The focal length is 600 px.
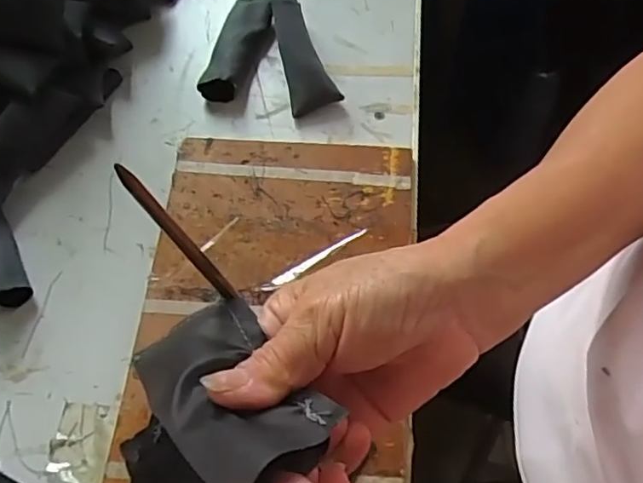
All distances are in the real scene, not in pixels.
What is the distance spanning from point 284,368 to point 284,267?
190mm

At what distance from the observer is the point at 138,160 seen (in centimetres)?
46.6

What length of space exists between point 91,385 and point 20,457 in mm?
57

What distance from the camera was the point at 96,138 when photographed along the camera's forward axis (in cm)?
47.8

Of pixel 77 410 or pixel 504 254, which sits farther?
pixel 77 410

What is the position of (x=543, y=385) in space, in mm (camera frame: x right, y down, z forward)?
(135, 87, 364)

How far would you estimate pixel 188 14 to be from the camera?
0.530 metres

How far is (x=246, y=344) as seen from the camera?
0.249m

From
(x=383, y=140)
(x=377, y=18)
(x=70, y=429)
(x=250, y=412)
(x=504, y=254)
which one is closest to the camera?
(x=250, y=412)

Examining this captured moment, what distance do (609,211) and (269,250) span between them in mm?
229

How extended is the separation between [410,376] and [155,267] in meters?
0.235

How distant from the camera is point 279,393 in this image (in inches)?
8.84

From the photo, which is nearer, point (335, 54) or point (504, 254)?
point (504, 254)

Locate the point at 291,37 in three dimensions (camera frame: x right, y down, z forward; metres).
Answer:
(-0.024, -0.167, 0.479)

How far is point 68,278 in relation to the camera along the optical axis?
1.434 ft

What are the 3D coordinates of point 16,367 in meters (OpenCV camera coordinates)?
(-0.203, 0.084, 0.413)

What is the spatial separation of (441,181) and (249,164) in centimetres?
61.1

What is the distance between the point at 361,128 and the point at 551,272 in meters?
0.246

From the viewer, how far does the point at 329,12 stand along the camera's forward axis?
51.4cm

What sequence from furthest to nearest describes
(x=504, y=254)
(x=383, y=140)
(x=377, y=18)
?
(x=377, y=18) → (x=383, y=140) → (x=504, y=254)

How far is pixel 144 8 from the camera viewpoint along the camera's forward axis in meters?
0.522

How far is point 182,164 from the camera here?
451mm

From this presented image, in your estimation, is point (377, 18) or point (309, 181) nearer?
point (309, 181)
